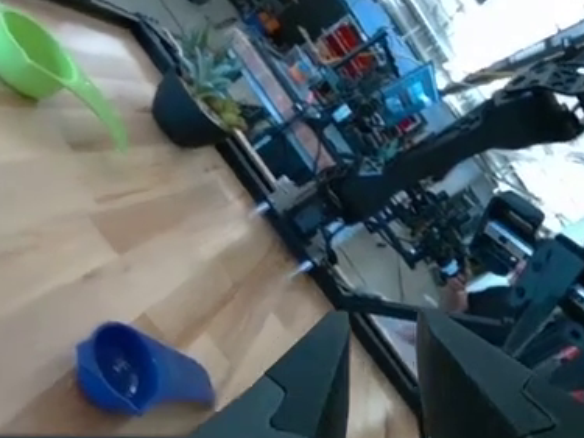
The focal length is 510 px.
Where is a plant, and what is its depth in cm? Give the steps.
Pixel: (209, 64)
Edge pixels: (184, 37), (241, 110)
Apparent size = √((241 - 184)² + (110 - 37)²) = 93 px
Real size ≈ 10.8 cm
Distance = focal length × real size / apparent size = 510 × 10.8 / 93 = 59.2 cm
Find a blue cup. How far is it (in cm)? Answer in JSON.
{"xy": [137, 374], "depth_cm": 30.9}
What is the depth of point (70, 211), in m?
0.365
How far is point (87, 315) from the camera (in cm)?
31.8
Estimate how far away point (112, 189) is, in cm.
43.0
